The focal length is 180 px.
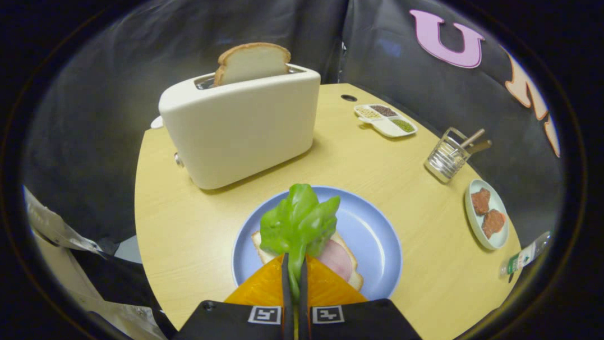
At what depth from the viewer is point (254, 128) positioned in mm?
219

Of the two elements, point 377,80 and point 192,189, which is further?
point 377,80

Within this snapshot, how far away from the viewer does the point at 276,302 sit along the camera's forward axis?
6.9cm

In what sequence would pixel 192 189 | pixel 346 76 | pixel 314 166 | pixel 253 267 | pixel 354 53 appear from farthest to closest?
1. pixel 346 76
2. pixel 354 53
3. pixel 314 166
4. pixel 192 189
5. pixel 253 267

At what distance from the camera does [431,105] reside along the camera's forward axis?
0.504 metres

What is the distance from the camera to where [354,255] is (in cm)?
19.9

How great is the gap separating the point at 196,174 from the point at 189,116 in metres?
0.099

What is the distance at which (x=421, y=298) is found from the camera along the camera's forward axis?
0.153m

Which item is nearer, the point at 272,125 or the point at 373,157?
the point at 272,125

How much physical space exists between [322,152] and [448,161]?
0.889 feet

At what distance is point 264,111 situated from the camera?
0.210 metres

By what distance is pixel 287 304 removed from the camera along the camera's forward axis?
0.224ft

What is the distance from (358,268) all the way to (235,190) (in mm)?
214

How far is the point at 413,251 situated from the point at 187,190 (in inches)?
14.66

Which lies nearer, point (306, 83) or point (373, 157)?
point (306, 83)

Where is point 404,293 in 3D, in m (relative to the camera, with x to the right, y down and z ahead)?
(0.144, 0.187, 0.165)

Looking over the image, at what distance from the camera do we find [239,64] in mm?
165

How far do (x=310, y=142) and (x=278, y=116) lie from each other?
104mm

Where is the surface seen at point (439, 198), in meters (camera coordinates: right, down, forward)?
(0.274, 0.057, 0.287)

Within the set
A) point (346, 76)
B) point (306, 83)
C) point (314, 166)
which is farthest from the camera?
point (346, 76)

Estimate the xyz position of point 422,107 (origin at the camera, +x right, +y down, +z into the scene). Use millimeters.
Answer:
(446, -282, 544)

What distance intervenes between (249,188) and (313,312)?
0.233m

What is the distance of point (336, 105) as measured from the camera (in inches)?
20.18
